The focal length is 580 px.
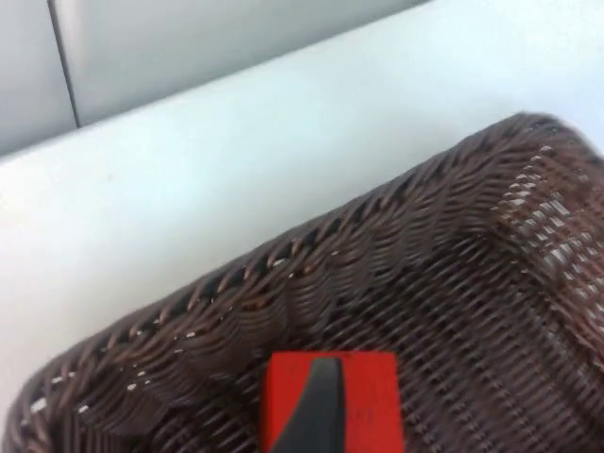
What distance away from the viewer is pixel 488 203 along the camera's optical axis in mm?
304

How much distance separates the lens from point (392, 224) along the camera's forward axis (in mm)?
253

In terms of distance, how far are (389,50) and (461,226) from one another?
12.9cm

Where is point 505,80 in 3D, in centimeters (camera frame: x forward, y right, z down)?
(38.1, 13.0, -10.2)

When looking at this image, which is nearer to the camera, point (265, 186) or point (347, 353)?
point (347, 353)

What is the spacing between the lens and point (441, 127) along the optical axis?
1.166ft

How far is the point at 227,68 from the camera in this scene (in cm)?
37.7

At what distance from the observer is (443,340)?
0.29 metres

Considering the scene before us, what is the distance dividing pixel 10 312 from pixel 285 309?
0.13 metres

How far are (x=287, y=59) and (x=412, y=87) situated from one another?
80 mm

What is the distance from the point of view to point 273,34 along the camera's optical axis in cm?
37.1

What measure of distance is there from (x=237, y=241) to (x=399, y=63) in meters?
0.16

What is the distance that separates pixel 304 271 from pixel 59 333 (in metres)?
0.12

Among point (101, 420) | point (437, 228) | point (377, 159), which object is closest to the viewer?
point (101, 420)

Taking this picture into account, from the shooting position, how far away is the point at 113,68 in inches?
12.72

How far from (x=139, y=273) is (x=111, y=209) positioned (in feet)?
0.12

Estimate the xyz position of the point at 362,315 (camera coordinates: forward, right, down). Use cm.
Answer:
(28.9, 2.8, 3.9)

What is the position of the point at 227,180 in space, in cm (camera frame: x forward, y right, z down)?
(30.8, -4.2, -3.0)

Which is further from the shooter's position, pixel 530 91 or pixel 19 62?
pixel 530 91

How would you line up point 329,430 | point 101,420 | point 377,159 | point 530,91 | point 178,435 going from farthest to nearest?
1. point 530,91
2. point 377,159
3. point 178,435
4. point 101,420
5. point 329,430

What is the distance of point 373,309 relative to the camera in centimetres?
29.1

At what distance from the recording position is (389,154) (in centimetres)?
33.8

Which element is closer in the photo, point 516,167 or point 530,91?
point 516,167
